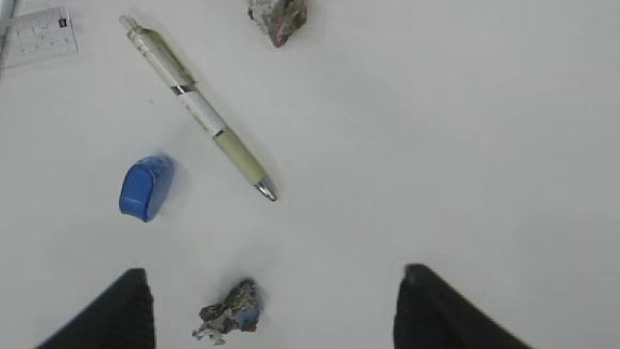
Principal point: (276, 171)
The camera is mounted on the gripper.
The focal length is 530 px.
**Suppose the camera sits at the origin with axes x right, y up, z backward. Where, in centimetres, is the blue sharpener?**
[-7.5, -0.6, -31.1]

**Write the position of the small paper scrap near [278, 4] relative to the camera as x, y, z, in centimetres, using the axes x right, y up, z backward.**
[0.1, 9.4, -30.0]

